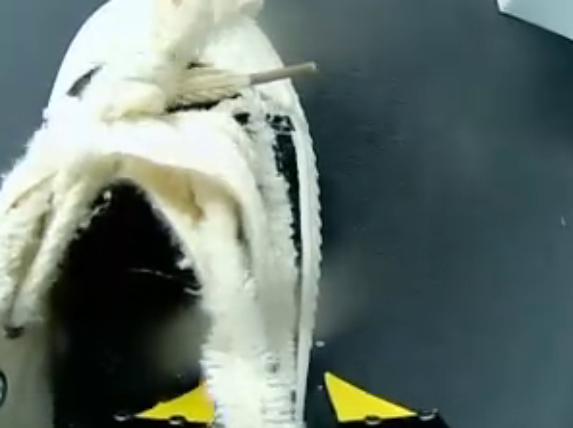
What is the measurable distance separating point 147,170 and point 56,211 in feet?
0.07

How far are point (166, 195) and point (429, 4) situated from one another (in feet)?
0.62

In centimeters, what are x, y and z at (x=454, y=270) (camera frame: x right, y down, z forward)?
(7.3, 2.4, 16.5)

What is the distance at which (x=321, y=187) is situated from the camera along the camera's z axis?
164 mm

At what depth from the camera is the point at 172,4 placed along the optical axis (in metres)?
0.09

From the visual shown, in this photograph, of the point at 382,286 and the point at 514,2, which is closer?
the point at 382,286

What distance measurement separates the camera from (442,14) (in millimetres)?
190

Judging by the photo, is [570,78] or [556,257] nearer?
[556,257]

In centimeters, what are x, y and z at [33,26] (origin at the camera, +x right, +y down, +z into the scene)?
(-13.0, -10.0, 16.5)

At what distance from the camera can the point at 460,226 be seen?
16.9 centimetres

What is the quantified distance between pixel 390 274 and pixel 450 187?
0.161 ft

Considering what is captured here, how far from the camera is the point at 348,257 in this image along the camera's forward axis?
16.1 cm

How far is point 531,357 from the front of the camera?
0.16 metres

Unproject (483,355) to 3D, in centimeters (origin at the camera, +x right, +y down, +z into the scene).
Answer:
(8.9, 6.3, 16.0)

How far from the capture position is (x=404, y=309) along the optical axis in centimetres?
16.0

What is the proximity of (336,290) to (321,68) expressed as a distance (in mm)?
97

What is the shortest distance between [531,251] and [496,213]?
0.03 meters

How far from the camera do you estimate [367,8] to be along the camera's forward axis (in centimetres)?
18.4

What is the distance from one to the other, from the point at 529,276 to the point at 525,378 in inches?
1.97

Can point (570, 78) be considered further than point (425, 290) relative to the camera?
Yes

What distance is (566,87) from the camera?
19.3 centimetres
